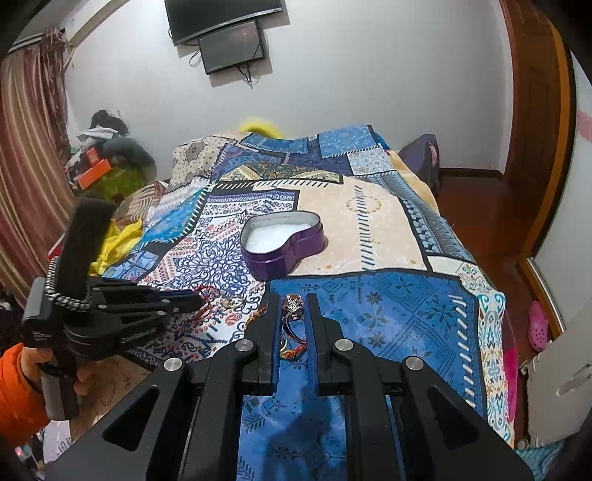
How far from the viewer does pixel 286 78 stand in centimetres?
114.6

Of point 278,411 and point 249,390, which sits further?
point 278,411

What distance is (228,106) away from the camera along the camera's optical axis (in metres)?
1.28

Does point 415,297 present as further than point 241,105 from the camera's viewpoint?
No

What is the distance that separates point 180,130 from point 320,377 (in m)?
1.79

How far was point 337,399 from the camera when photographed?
0.13 meters

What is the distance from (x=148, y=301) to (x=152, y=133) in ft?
5.85

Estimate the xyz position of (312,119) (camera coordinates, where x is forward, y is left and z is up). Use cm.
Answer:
(132.0, -15.3, 81.4)

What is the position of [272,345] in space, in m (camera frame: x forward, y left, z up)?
(0.079, 0.006, -0.037)

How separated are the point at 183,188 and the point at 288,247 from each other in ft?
1.77

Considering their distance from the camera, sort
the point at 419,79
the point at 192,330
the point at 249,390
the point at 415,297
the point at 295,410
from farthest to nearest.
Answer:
the point at 419,79
the point at 192,330
the point at 415,297
the point at 295,410
the point at 249,390

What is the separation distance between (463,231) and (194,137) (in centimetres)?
188.3

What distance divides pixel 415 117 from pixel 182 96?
161.4cm

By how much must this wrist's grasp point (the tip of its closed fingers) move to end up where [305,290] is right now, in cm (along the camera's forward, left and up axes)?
(8.4, -1.4, -0.7)

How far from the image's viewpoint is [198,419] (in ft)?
0.14

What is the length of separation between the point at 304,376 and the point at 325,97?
4.889ft

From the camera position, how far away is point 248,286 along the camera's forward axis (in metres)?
0.25

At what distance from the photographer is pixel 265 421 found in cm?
12.5

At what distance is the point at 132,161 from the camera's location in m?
1.41

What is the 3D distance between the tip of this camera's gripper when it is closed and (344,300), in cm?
7.8

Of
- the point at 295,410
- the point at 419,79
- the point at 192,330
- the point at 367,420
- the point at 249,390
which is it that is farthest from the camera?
the point at 419,79

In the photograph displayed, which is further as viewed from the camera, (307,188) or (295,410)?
(307,188)

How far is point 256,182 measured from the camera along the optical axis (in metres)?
0.41

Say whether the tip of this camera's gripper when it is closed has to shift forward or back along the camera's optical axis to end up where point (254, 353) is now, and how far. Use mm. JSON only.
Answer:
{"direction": "back", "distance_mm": 54}

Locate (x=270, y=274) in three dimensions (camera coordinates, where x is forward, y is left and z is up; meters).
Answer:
(0.236, 0.019, -0.031)

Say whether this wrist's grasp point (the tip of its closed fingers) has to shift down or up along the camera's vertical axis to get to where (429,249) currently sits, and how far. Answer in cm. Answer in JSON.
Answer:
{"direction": "up", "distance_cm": 3.1}

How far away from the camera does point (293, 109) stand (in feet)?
4.22
